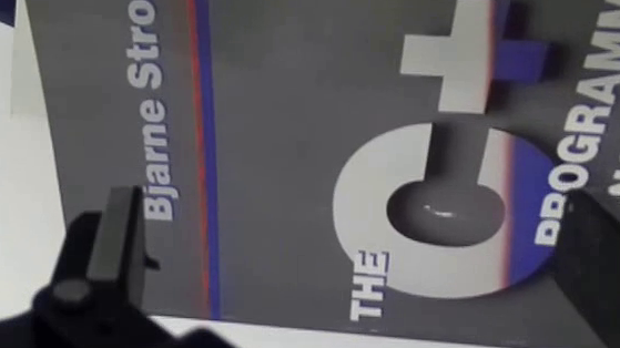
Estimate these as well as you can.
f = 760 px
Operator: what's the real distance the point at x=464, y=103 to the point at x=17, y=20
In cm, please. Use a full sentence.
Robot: A string stretched from the point at x=464, y=103 to the point at x=17, y=20 would measure 14 centimetres.
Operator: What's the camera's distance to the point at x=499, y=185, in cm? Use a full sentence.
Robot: Seen from the camera, the point at x=499, y=185 lies at a depth of 21 centimetres.
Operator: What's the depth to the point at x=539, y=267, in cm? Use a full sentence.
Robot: The point at x=539, y=267 has a depth from the camera of 22 centimetres.
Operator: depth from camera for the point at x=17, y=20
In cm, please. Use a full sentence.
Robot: The camera is separated from the point at x=17, y=20 by 24 centimetres.
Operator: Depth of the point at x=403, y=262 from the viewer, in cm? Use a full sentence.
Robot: The distance from the camera to the point at x=403, y=262 is 22 centimetres.
